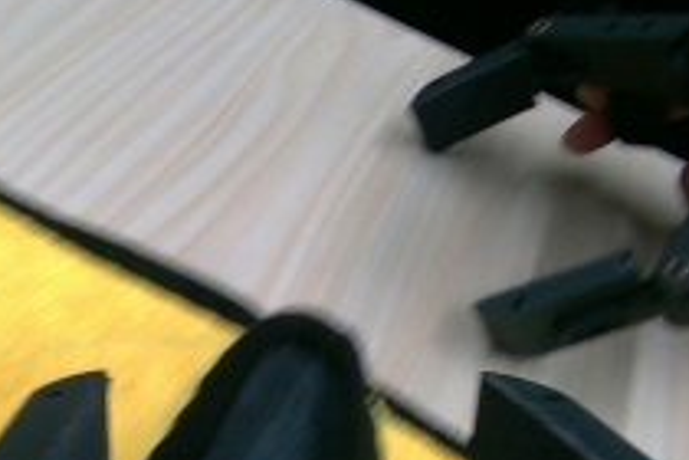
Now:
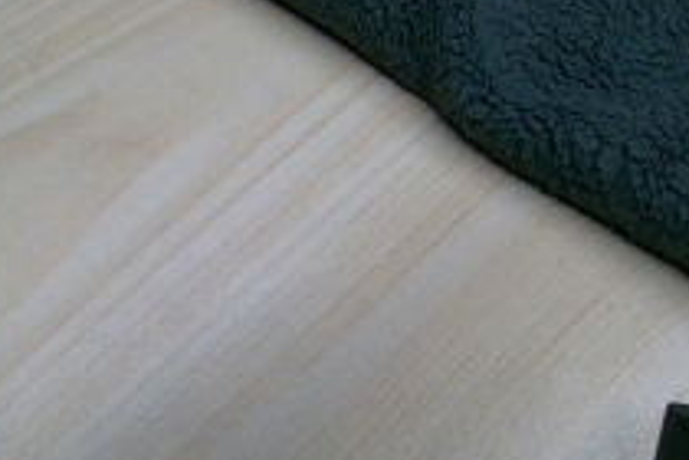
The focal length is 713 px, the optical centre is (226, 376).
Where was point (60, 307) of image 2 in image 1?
out of view
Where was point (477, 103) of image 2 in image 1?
out of view
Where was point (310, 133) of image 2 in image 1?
out of view
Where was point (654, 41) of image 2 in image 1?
out of view
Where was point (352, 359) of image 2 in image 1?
out of view
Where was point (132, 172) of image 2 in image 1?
out of view
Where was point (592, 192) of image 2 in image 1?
out of view
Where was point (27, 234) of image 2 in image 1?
out of view
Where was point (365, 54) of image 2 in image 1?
out of view
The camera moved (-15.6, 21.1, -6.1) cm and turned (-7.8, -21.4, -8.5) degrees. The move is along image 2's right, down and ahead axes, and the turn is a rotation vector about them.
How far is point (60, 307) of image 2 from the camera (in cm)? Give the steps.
Match in image 1: out of view, so can't triangulate
Depth by eye ≈ 11.4 cm
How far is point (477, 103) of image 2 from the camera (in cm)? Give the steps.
Match in image 1: out of view, so can't triangulate
Depth by eye ≈ 12.7 cm
